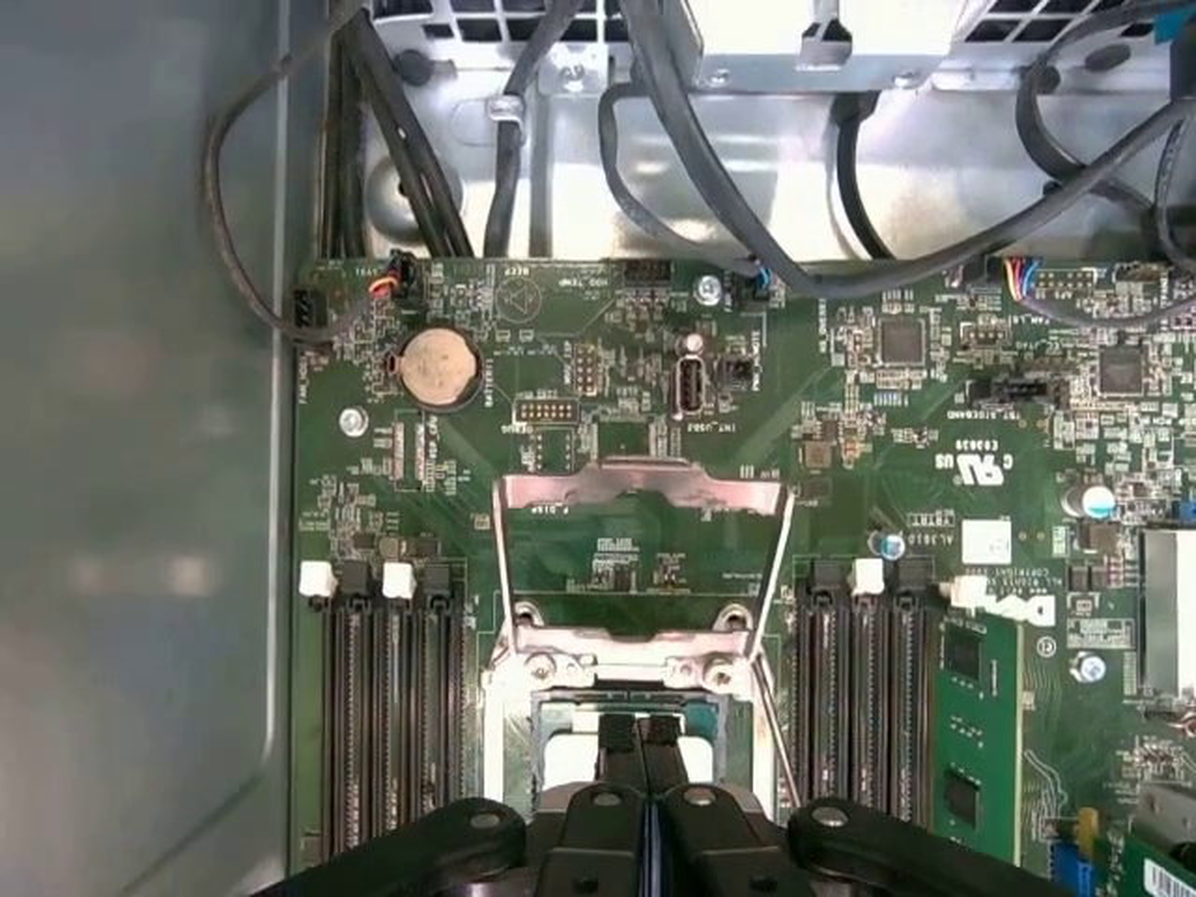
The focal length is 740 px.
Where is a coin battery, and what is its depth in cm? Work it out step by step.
Location: (443, 367)
Opposite edges: (412, 334), (468, 399)
Apparent size = √((468 - 412)² + (399 - 334)²) = 86 px
Real size ≈ 2.2 cm
Distance from the camera = focal length × real size / apparent size = 740 × 2.2 / 86 = 18.9 cm
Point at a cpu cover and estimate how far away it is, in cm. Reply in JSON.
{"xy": [636, 490], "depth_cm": 18.9}
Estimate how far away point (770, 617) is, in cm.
19.5
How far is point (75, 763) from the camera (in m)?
0.121
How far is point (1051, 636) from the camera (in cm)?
19.4
